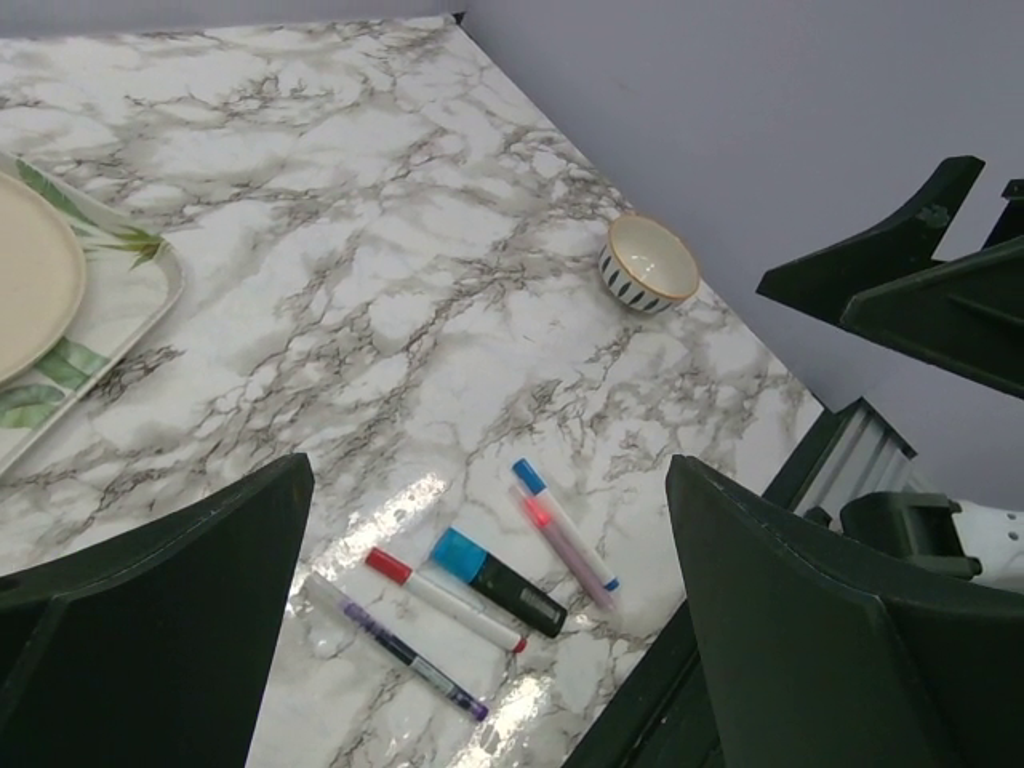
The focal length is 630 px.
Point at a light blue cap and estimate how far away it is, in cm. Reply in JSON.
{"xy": [456, 552], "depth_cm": 42.8}
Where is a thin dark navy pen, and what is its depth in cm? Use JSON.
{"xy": [317, 588], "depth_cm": 39.2}
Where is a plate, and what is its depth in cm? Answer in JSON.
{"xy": [40, 252], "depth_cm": 41.1}
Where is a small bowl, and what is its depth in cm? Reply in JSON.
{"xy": [648, 268], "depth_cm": 68.6}
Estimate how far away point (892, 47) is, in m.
0.600
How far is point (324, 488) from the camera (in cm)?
42.8
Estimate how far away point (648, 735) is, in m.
0.437
